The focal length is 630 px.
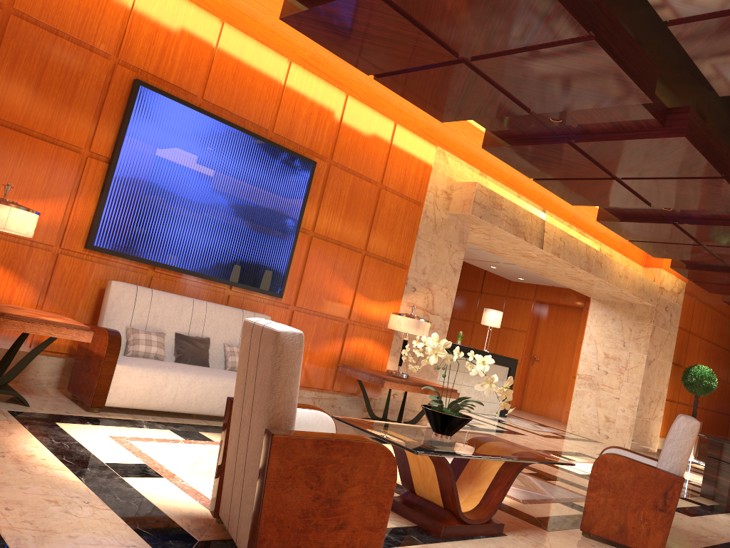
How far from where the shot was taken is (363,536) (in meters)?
2.48

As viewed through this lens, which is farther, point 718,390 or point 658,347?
point 718,390

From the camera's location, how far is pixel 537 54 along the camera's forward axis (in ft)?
15.3

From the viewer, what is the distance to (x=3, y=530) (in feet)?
7.65

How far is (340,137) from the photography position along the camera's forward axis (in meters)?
6.82

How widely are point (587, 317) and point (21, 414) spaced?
11.4 metres

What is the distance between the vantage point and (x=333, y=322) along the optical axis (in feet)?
22.8

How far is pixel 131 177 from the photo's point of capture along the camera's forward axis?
5.24 metres

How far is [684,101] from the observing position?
6.75m

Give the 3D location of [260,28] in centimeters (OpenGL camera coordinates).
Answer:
(-100, 211, -607)

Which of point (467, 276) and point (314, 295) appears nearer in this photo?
point (314, 295)

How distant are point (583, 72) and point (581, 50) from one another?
340 mm

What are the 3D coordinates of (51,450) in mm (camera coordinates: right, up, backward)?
(-1694, -1090, -3415)

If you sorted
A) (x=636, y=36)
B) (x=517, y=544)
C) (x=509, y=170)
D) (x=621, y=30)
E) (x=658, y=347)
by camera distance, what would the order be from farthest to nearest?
1. (x=658, y=347)
2. (x=509, y=170)
3. (x=636, y=36)
4. (x=621, y=30)
5. (x=517, y=544)

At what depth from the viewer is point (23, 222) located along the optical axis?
4.04m

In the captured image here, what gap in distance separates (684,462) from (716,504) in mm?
4094

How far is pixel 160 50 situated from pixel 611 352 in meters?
10.4

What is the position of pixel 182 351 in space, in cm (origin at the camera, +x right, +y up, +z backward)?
(-152, -85, -524)

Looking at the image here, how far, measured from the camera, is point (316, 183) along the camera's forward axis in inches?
262

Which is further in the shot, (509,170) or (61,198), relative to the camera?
(509,170)

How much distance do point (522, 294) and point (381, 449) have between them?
45.2 ft

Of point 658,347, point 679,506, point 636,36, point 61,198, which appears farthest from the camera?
point 658,347

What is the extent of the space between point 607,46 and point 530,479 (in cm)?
400
